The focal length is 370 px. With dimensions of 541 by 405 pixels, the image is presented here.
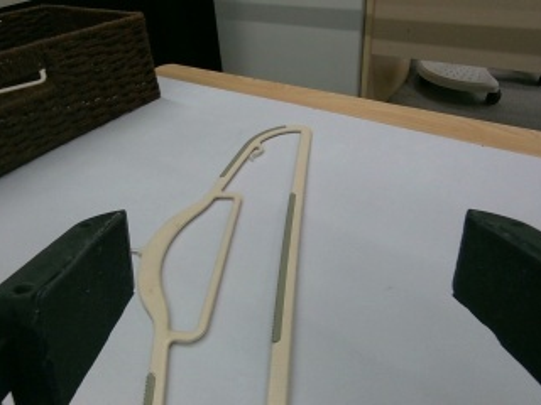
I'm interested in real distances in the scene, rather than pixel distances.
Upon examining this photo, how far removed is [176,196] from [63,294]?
0.980 feet

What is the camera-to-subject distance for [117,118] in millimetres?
505

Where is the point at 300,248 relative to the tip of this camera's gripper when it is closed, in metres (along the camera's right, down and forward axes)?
(0.018, 0.030, 0.178)

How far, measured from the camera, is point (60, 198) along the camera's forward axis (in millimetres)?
372

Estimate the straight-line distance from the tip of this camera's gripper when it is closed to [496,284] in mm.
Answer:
55

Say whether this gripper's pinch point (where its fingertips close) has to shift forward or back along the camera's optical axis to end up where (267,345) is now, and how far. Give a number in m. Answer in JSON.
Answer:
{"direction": "forward", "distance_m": 0.117}

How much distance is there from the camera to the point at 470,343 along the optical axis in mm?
220

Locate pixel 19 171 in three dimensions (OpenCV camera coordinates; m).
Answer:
(-0.295, -0.037, 0.420)

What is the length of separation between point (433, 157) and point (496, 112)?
153.5 centimetres

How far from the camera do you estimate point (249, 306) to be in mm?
253

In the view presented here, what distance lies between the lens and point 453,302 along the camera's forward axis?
0.242 m

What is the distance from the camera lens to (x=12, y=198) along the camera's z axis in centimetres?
37.9

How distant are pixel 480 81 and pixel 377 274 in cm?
172.2

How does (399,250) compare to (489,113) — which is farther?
(489,113)

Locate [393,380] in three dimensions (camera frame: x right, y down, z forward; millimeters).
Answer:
(69, 100, 207)

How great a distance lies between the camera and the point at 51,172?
1.346 ft

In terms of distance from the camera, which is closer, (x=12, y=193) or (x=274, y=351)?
(x=274, y=351)

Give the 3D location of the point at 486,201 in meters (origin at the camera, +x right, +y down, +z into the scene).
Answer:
(0.182, -0.001, 0.314)

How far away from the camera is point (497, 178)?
33.6 centimetres

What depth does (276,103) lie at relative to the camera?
0.499 metres

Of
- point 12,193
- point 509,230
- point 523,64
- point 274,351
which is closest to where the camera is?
point 509,230

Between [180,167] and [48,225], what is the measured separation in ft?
0.454

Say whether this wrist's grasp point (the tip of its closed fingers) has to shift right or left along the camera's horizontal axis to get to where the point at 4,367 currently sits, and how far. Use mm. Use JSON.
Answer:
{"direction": "left", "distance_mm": 49}

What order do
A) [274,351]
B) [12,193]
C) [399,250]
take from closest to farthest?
[274,351] → [399,250] → [12,193]

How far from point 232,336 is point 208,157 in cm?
22.3

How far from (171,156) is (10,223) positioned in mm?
172

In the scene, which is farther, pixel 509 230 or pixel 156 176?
pixel 156 176
